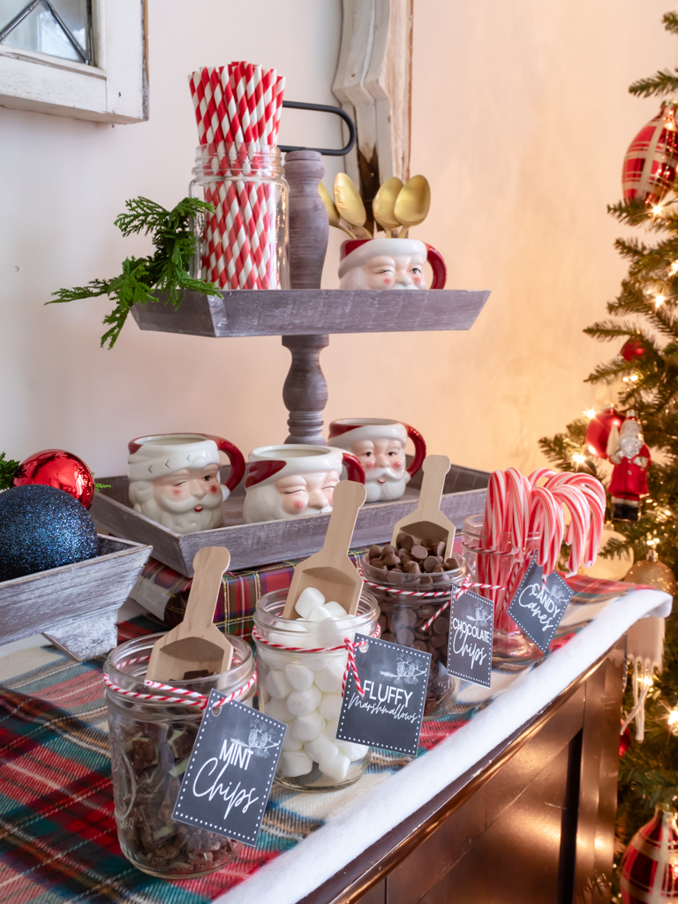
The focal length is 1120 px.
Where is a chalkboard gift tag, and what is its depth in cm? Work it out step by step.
Pixel: (229, 771)
Opposite edges: (217, 832), (246, 706)
Span in pixels = sqrt((246 - 217)**2 + (832 - 706)**2) = 129 px
True span ~ 7.7 cm
Depth = focal length * true span / span in pixels = 1120 * 7.7 / 129 = 66.9 cm
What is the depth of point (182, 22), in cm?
110.8
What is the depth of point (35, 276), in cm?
103.4
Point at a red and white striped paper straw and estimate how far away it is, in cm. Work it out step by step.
Pixel: (241, 199)
Opposite edges: (236, 63), (243, 287)
Span in pixels = sqrt((243 - 236)**2 + (287 - 63)**2) = 224 px
True span ~ 19.0 cm
Depth = focal length * true span / span in pixels = 1120 * 19.0 / 224 = 95.0 cm
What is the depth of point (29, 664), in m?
0.916
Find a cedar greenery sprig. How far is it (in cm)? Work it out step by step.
Pixel: (151, 266)
Opposite edges: (102, 345), (201, 200)
Span in pixels = sqrt((201 - 102)**2 + (345 - 200)**2) = 176 px
True span ~ 14.8 cm
Depth = focal length * true span / span in pixels = 1120 * 14.8 / 176 = 94.2 cm
